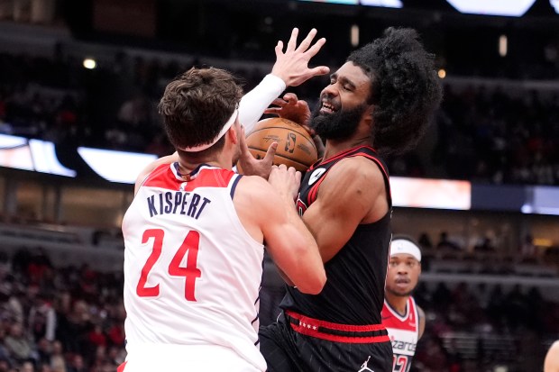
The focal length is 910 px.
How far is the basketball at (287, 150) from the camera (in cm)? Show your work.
Endpoints: (246, 136), (317, 159)
Physical span ≈ 36.3 cm
Span in pixels = √((317 - 246)² + (159 - 136)²) = 75 px
Depth = focal length · physical span / span in pixels = 910 · 36.3 / 75 = 440.4 cm
